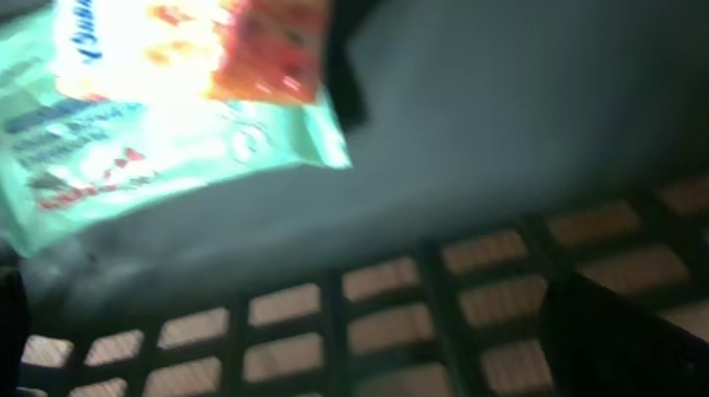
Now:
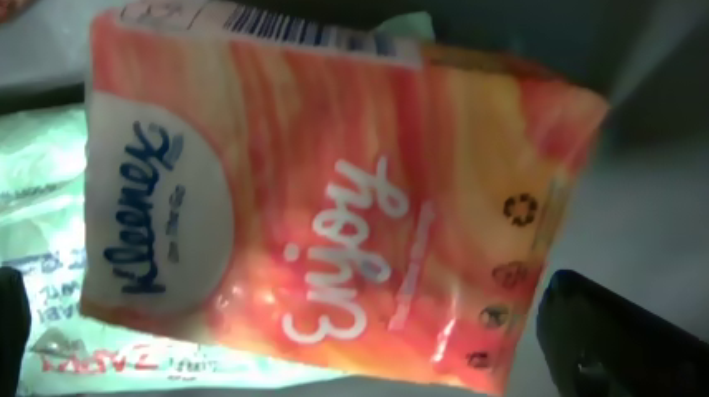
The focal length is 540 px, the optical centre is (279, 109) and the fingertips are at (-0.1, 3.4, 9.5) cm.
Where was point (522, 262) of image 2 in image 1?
[303, 2]
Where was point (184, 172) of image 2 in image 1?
out of view
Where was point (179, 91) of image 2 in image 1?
out of view
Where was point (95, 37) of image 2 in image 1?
out of view
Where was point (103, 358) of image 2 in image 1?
[80, 187]
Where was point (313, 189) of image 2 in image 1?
out of view
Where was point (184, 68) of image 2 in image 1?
out of view
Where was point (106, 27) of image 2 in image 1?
out of view
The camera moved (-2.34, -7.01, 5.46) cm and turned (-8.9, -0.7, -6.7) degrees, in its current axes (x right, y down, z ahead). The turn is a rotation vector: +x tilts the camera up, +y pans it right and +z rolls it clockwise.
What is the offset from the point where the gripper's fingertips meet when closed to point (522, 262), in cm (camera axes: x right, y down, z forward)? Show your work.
Match in image 1: (303, 2)
Lens distortion: small
Without the rotation = (303, 2) rotated by (8.9, 0.7, 6.7) degrees = (329, -84)
Disparity in y = -84 - 262 = -346 px
Pixels from centre = -84 - 109 = -193 px
Depth = (focal length * move down - pixels from centre * move ahead) / disparity = (540 * (-7.01) - (-193) * 5.46) / (-346) = (-3785.4 - (-1053.78)) / (-346) = -2731.62 / (-346) = 7.9 cm
Right of the camera = (x - centre x) * depth / focal length = (522 - 279) * 7.9 / 540 = 3.6 cm
Down from the camera = (y - centre y) * depth / focal length = (262 - 109) * 7.9 / 540 = 2.2 cm
Offset = (right, down, depth) - fingertips = (3.6, 2.2, 7.9) - (-0.1, 3.4, 9.5) = (3.7, -1.2, -1.6) cm
Between the fingers? maybe
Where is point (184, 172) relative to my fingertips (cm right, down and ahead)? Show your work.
Match in image 1: out of view, so can't triangulate
Depth by eye ~ 7.8 cm
Right of the camera = (x - centre x) * depth / focal length = (184 - 279) * 7.8 / 540 = -1.4 cm
Down from the camera = (y - centre y) * depth / focal length = (172 - 109) * 7.8 / 540 = 0.9 cm
Offset = (right, down, depth) - fingertips = (-1.4, 0.9, 7.8) - (-0.1, 3.4, 9.5) = (-1.3, -2.5, -1.7) cm
Between the fingers? no
